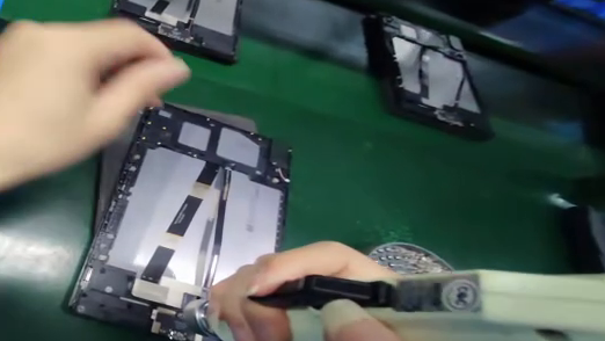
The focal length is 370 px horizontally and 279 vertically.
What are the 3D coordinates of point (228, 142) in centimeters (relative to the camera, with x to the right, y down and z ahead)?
(-5.6, -3.4, 35.8)

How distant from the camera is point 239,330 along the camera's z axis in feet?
0.563

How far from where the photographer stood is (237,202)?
0.331m

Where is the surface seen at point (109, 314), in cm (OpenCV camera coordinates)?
(-10.9, 12.7, 21.8)

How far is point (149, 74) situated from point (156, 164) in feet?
0.466

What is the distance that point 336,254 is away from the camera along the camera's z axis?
6.92 inches

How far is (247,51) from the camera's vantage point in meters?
0.469

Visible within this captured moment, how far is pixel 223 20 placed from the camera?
459mm

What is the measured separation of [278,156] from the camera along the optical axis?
1.275 ft

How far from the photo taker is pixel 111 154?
0.891 feet

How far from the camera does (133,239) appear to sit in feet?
0.816

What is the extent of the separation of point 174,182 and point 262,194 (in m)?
0.085

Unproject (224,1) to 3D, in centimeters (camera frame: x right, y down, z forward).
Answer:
(-8.1, -27.7, 48.2)

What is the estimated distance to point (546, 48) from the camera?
115.1 centimetres
